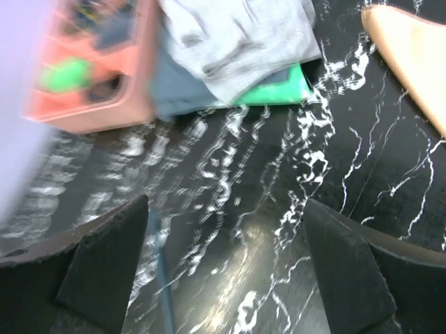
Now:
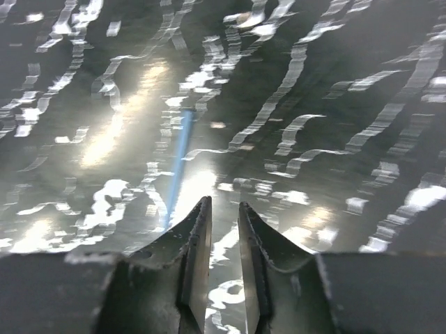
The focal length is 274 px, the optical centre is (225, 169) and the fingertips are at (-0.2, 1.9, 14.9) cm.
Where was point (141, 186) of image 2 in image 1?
[266, 294]
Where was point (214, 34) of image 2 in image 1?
[291, 189]
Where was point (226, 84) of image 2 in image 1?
[304, 214]
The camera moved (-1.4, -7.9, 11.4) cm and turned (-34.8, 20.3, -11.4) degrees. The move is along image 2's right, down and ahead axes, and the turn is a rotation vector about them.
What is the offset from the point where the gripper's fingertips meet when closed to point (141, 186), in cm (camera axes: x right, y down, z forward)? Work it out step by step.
Same point in image 1: (266, 294)
Lens distortion: small
With the camera's turn undone = (266, 294) rotated by (34.8, -20.3, 11.4) degrees = (158, 115)
Disparity in y = 115 - 186 = -71 px
Pixels from centre = 115 - 169 = -54 px
Depth = (focal length × move down - pixels from centre × move ahead) / disparity = (274 × (-7.9) - (-54) × 11.4) / (-71) = (-2164.6 - (-615.6)) / (-71) = -1549 / (-71) = 21.8 cm
Right of the camera = (x - centre x) × depth / focal length = (141 - 225) × 21.8 / 274 = -6.7 cm
Down from the camera = (y - centre y) × depth / focal length = (186 - 169) × 21.8 / 274 = 1.4 cm
Offset = (right, down, depth) - fingertips = (-6.7, 1.4, 21.8) - (-0.2, 1.9, 14.9) = (-6.5, -0.5, 6.9) cm
Would closing now pinch that exact spot? no
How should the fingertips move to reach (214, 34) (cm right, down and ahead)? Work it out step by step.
Same point in image 1: (291, 189)
Lens distortion: small, but there's too little parallax to triangulate reliably
Depth by eye ≈ 19.1 cm
Right of the camera = (x - centre x) × depth / focal length = (214 - 225) × 19.1 / 274 = -0.8 cm
Down from the camera = (y - centre y) × depth / focal length = (34 - 169) × 19.1 / 274 = -9.4 cm
Offset = (right, down, depth) - fingertips = (-0.8, -9.4, 19.1) - (-0.2, 1.9, 14.9) = (-0.6, -11.3, 4.2) cm
Would closing now pinch that exact spot? no
